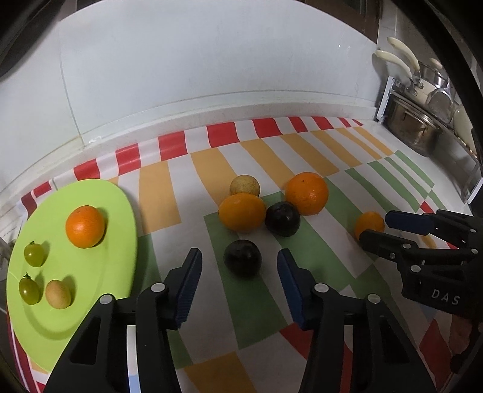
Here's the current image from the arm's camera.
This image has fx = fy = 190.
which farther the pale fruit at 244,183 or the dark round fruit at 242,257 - the pale fruit
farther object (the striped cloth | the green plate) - the striped cloth
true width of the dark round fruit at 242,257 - 1 inch
